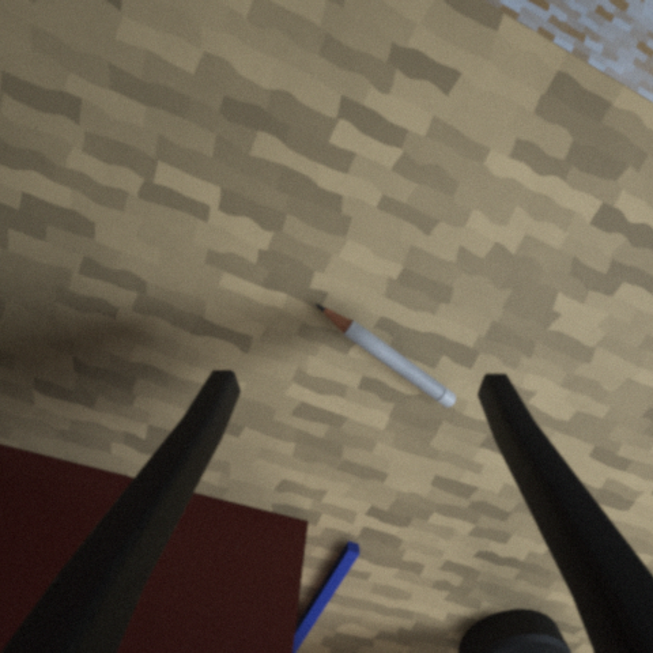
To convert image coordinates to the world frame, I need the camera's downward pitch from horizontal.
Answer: approximately 73°
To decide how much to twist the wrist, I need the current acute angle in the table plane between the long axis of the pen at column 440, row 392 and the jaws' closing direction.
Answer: approximately 37°
